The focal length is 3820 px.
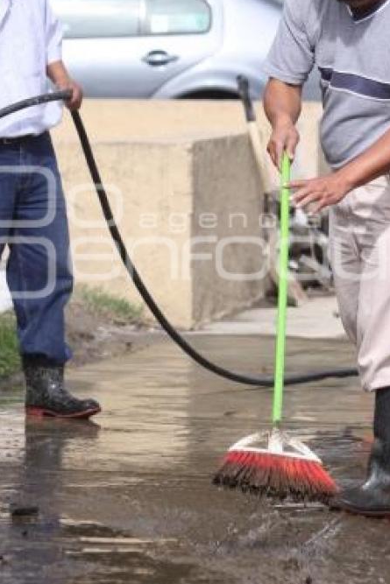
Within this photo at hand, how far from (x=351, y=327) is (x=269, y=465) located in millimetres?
570

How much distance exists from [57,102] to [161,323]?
3.49ft

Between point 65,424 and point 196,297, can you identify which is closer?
point 65,424

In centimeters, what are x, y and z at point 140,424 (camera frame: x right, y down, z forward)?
(-19, 46, 1326)

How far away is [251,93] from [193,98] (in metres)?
0.68

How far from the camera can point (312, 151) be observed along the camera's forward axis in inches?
757

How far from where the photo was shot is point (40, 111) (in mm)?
13256

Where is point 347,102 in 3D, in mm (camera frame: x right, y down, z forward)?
(444, -554, 11108)

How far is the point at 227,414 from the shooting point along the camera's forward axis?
13587 millimetres

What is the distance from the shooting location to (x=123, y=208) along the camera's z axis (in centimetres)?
1690

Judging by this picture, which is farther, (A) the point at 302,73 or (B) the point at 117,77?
(B) the point at 117,77

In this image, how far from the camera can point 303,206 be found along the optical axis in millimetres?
10804

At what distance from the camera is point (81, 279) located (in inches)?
671

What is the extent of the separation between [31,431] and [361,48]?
264cm

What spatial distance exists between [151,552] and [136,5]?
1247 centimetres

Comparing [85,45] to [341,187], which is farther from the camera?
[85,45]

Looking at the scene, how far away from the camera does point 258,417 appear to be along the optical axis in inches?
532

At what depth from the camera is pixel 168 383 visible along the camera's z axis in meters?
14.6

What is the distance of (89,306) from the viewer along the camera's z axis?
1660cm

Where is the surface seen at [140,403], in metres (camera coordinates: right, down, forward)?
(-0.20, 0.41, 13.93)

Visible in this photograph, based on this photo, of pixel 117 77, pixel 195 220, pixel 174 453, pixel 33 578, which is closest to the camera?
pixel 33 578

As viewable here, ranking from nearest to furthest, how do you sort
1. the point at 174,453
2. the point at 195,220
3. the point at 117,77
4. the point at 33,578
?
the point at 33,578 → the point at 174,453 → the point at 195,220 → the point at 117,77

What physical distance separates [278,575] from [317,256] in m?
8.66
